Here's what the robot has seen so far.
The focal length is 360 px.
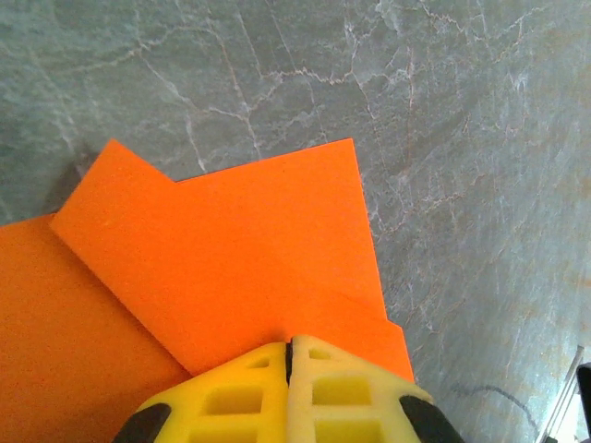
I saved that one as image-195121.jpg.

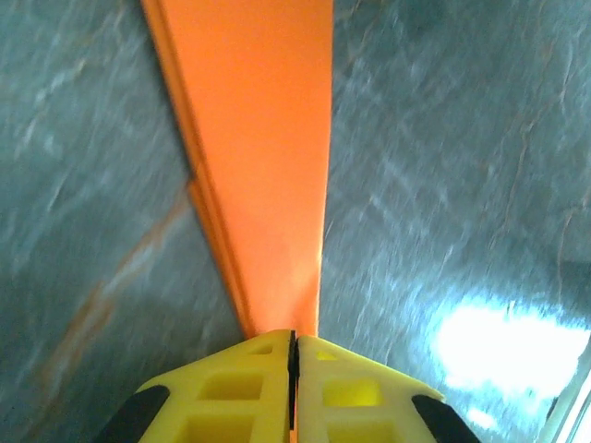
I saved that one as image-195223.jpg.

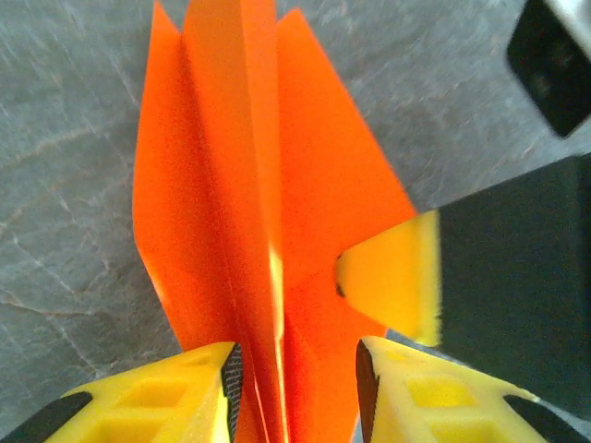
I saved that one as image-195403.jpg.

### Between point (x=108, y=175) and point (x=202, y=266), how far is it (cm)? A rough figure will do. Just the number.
4

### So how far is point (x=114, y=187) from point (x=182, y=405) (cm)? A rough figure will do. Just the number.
8

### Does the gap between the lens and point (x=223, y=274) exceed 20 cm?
no

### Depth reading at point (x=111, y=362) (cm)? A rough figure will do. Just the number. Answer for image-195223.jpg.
7

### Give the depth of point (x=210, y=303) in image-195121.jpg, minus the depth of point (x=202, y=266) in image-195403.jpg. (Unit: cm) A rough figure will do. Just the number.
-5

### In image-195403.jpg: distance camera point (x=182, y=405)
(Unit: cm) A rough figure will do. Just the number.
6

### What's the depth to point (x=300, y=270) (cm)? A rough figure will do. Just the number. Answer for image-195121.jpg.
10

